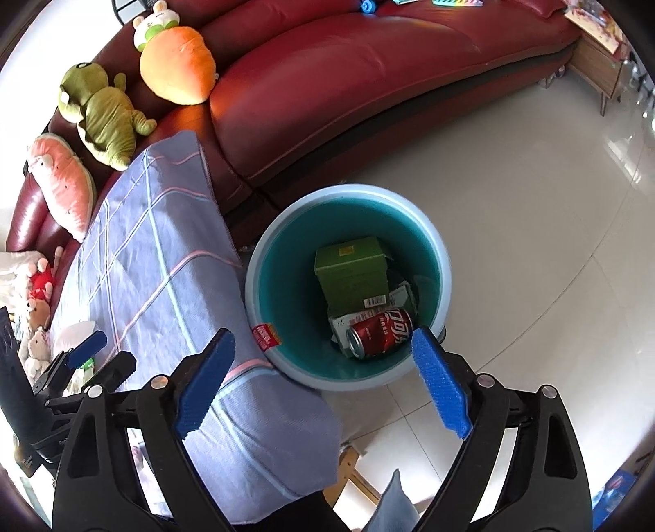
Which of the surface at (x=433, y=222) or the surface at (x=283, y=132) is the shorter distance from the camera?
The surface at (x=283, y=132).

Depth comparison between the surface at (x=304, y=399) and the surface at (x=206, y=209): which is farther?
The surface at (x=206, y=209).

The surface at (x=205, y=325) is it farther from camera than the surface at (x=222, y=68)? (yes/no)
No.

In this picture, how far from the camera is the surface at (x=503, y=196) (cm)?
Approximately 62.8 cm.

How far is it from the surface at (x=283, y=132) over to the surface at (x=205, y=325) (cm)?
Approximately 39.3 cm.

For the log: distance between the surface at (x=304, y=399) and the surface at (x=206, y=209) (cm)?
Approximately 32.0 cm.

What is the true 3D distance from the surface at (x=222, y=68) to the surface at (x=503, y=196) (cm)?
Approximately 103.3 cm.

